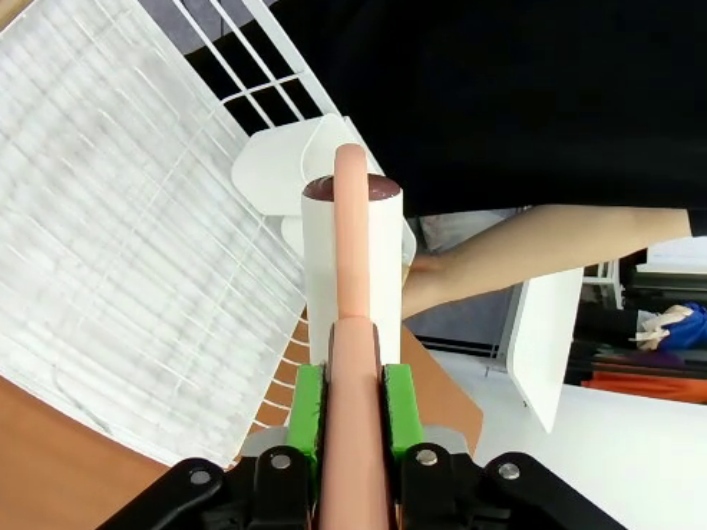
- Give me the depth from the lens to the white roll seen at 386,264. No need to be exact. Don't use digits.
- one hundred seventy-seven millimetres
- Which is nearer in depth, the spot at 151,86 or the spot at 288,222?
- the spot at 151,86
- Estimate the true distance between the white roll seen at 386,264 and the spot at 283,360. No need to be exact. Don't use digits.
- four hundred thirty-two millimetres
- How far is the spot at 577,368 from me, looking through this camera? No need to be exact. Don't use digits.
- two thousand nine hundred twenty-two millimetres
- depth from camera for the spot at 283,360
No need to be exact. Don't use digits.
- five hundred eighty-five millimetres
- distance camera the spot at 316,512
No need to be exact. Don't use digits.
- ninety-nine millimetres
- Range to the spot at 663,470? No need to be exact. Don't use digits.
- one thousand four hundred forty-nine millimetres
